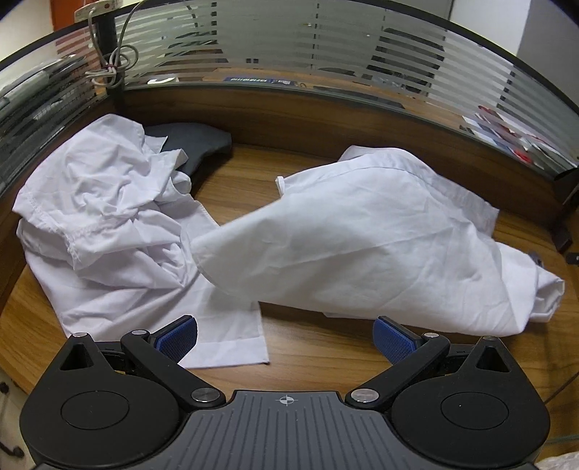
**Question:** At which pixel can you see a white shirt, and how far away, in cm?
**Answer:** (362,246), 23.1 centimetres

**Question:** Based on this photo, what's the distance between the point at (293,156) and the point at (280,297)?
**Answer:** 33.7 centimetres

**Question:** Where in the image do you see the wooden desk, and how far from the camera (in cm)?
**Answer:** (318,347), 28.6 centimetres

